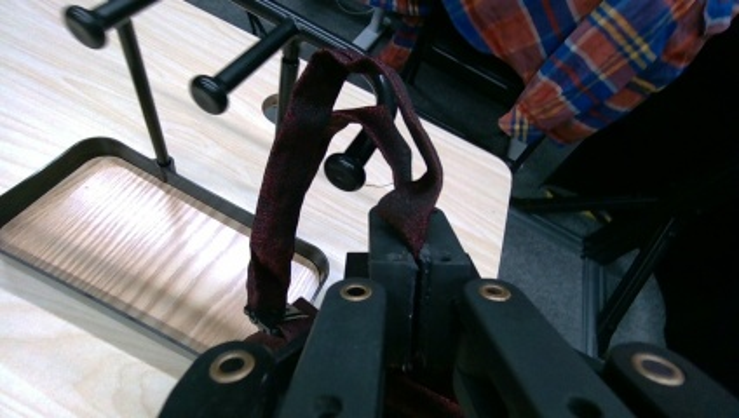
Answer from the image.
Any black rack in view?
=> Yes
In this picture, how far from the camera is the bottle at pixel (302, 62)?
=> I can't answer that: there isn't a bottle in the photo.
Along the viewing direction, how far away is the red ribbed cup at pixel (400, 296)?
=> I can't spot any red ribbed cup.
